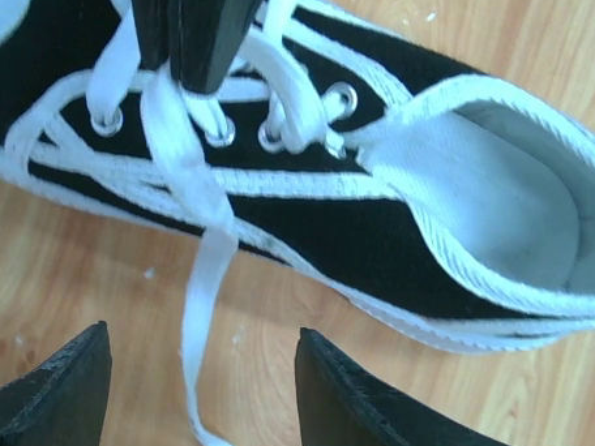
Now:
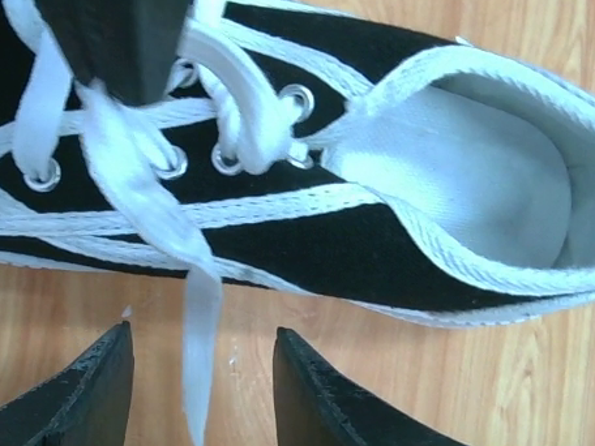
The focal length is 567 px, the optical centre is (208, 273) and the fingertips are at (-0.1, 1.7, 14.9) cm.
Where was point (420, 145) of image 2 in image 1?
[446, 170]
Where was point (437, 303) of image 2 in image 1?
[435, 306]
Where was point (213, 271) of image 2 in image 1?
[235, 234]
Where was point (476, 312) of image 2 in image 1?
[469, 323]
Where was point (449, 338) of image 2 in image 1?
[443, 362]
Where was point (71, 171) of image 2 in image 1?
[131, 121]
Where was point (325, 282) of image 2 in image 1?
[337, 264]
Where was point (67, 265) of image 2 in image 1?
[108, 208]
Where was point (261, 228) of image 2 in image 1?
[289, 204]
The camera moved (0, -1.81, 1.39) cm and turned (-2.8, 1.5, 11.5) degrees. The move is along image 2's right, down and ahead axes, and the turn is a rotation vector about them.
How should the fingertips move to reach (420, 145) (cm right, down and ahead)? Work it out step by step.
Match in image 1: (446, 170)
Lens distortion: small
Without the rotation = (446, 170) rotated by (2.8, -1.5, -11.5) degrees = (404, 98)
Disparity in y = 98 − 145 = -47 px
Pixels from centre = 98 − 273 = -175 px
Depth = (focal length × move down − pixels from centre × move ahead) ÷ disparity = (567 × (-1.81) − (-175) × 1.39) ÷ (-47) = (-1026.27 − (-243.25)) ÷ (-47) = -783.02 ÷ (-47) = 16.7 cm
Right of the camera = (x − centre x) × depth ÷ focal length = (420 − 208) × 16.7 ÷ 567 = 6.2 cm
Down from the camera = (y − centre y) × depth ÷ focal length = (145 − 273) × 16.7 ÷ 567 = -3.8 cm
From the fingertips = (right, down, depth) − fingertips = (6.2, -3.8, 16.7) − (-0.1, 1.7, 14.9) = (6.3, -5.5, 1.8) cm
Between the fingers? no
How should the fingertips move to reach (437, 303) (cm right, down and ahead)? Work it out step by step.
Match in image 1: (435, 306)
Lens distortion: small
Without the rotation = (435, 306) rotated by (2.8, -1.5, -11.5) degrees = (417, 234)
Disparity in y = 234 − 303 = -69 px
Pixels from centre = 234 − 273 = -39 px
Depth = (focal length × move down − pixels from centre × move ahead) ÷ disparity = (567 × (-1.81) − (-39) × 1.39) ÷ (-69) = (-1026.27 − (-54.21)) ÷ (-69) = -972.06 ÷ (-69) = 14.1 cm
Right of the camera = (x − centre x) × depth ÷ focal length = (437 − 208) × 14.1 ÷ 567 = 5.7 cm
Down from the camera = (y − centre y) × depth ÷ focal length = (303 − 273) × 14.1 ÷ 567 = 0.7 cm
From the fingertips = (right, down, depth) − fingertips = (5.7, 0.7, 14.1) − (-0.1, 1.7, 14.9) = (5.8, -1.0, -0.8) cm
Between the fingers? no
